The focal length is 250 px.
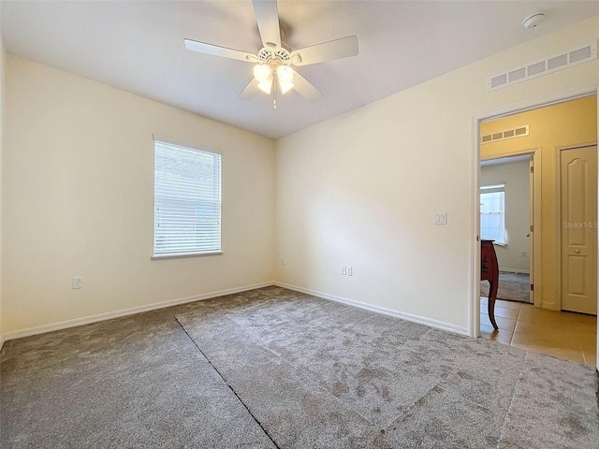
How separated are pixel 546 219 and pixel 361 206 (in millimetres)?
2566

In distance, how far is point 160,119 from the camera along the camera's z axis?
338 centimetres

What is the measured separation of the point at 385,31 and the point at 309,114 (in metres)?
1.69

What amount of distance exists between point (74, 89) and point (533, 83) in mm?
4528

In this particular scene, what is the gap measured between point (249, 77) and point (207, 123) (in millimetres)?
1415

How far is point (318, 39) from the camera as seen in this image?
2.20m

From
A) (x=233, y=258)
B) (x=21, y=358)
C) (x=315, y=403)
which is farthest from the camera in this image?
(x=233, y=258)

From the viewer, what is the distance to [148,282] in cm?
328

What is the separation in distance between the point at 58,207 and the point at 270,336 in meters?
2.61

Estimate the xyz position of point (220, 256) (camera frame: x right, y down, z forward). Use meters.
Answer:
(-1.25, 0.51, 4.02)

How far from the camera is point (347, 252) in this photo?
11.9 feet

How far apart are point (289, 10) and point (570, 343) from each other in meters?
3.78

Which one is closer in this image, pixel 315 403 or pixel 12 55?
pixel 315 403

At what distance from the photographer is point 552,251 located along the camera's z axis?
3449mm

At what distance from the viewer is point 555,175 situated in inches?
135

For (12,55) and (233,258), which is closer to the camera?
(12,55)

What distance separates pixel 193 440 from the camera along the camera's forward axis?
1.28m

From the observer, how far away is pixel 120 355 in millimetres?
2109

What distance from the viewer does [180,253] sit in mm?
3586

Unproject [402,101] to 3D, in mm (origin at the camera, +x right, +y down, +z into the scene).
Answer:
(1241, -1476, 3037)

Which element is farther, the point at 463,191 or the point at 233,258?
the point at 233,258

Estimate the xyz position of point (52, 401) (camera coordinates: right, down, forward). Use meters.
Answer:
(-1.51, 1.09, 1.55)

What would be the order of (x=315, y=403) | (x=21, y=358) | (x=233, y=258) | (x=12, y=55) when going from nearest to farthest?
(x=315, y=403) → (x=21, y=358) → (x=12, y=55) → (x=233, y=258)
